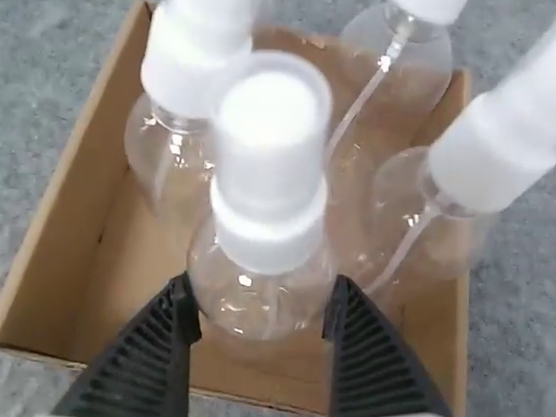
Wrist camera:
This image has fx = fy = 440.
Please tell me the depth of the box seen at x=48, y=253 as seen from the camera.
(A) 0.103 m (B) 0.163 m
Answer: B
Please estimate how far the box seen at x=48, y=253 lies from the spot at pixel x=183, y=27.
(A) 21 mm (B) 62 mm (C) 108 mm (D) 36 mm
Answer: C
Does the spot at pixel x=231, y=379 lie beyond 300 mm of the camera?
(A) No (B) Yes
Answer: A
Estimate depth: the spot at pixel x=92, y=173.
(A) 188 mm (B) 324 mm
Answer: A
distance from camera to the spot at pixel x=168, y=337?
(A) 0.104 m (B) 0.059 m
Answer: A
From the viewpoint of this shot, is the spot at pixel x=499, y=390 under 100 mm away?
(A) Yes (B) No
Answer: B
